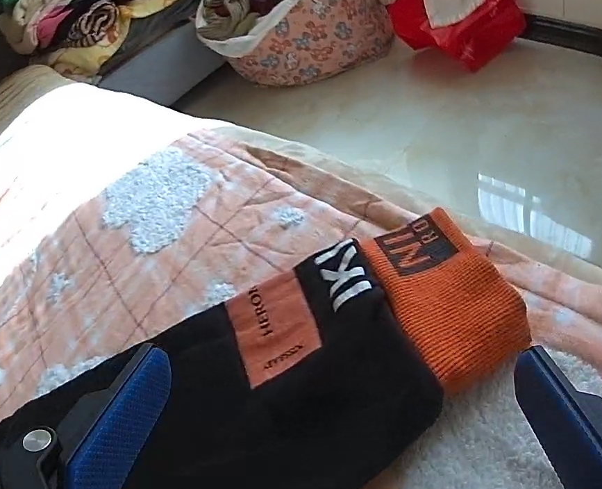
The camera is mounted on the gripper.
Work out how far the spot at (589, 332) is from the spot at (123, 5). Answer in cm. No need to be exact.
157
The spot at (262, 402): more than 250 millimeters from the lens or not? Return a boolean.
False
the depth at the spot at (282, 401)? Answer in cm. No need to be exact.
18
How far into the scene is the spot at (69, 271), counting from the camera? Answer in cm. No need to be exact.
31
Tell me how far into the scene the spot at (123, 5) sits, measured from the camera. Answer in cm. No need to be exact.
122
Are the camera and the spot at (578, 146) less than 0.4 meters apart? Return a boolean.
False
